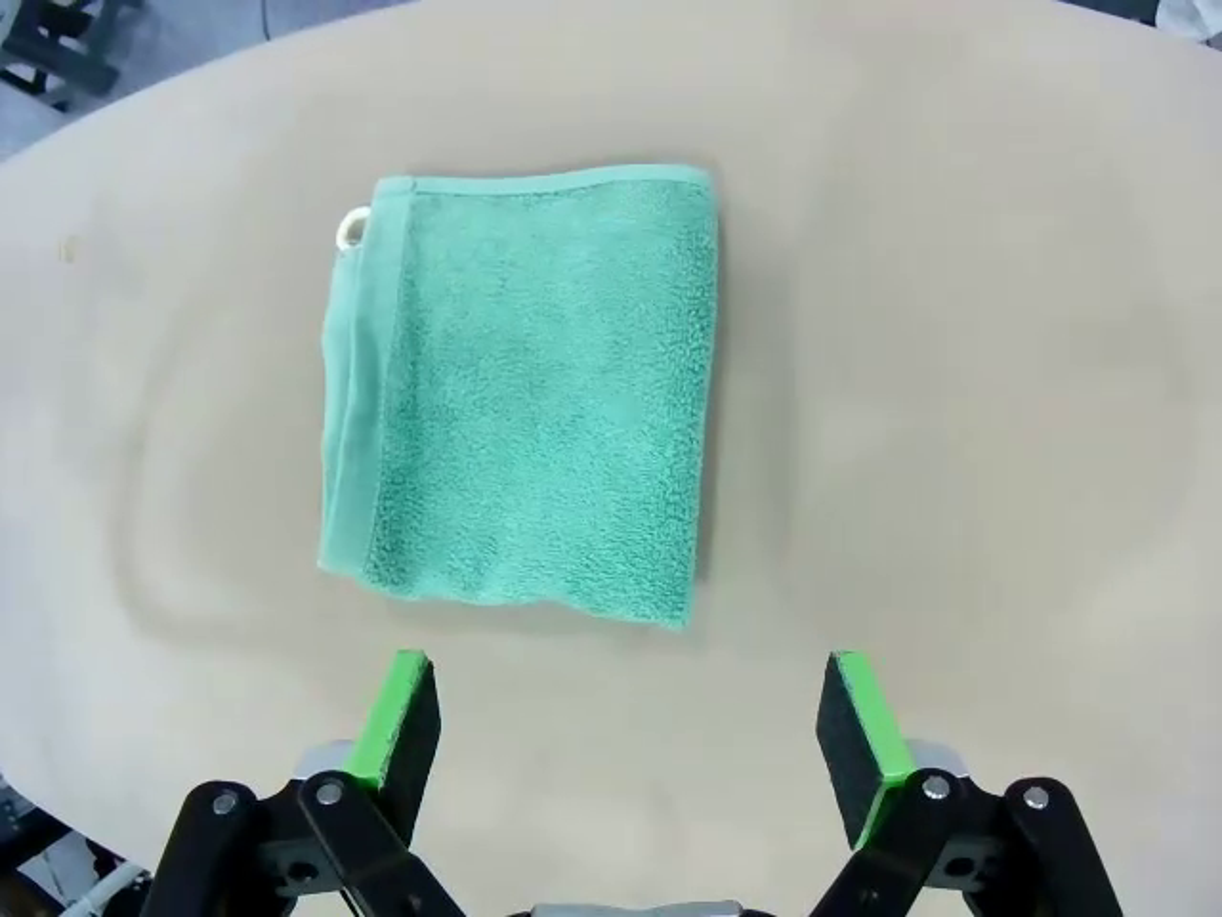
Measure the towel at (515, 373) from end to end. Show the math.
Actual span ≈ 19.6 cm
Edge pixels: (496, 604), (533, 176)
Apparent span = sqrt((533 - 496)^2 + (604 - 176)^2) = 430 px
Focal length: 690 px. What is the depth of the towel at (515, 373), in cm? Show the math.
Depth = focal length * actual span / apparent span = 690 * 19.6 / 430 = 31.5 cm
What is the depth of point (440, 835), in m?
0.353
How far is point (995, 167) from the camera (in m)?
0.251
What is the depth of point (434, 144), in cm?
29.9
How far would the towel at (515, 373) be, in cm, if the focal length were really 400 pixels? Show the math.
Depth = focal length * actual span / apparent span = 400 * 19.6 / 430 = 18.2 cm
